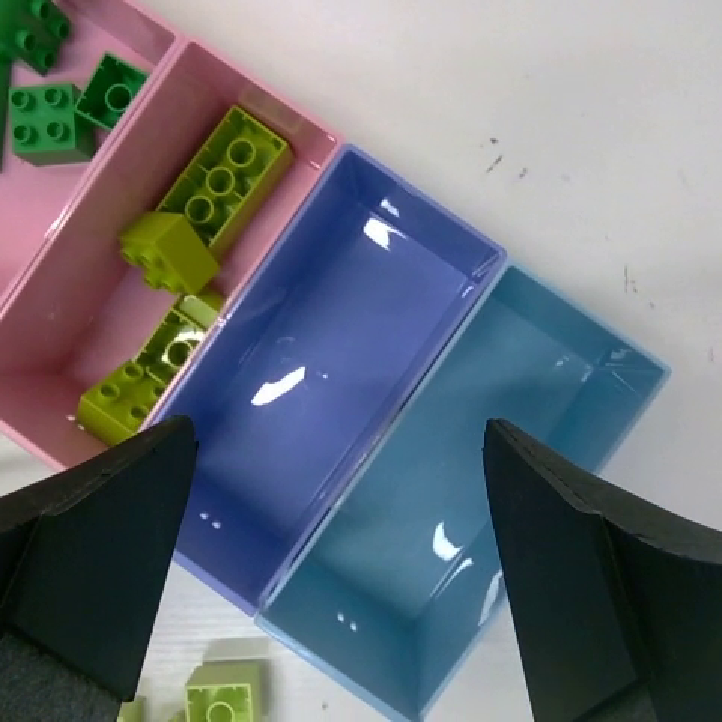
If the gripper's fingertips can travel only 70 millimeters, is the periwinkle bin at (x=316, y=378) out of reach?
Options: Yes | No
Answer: Yes
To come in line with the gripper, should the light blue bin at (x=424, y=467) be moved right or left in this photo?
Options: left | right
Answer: left
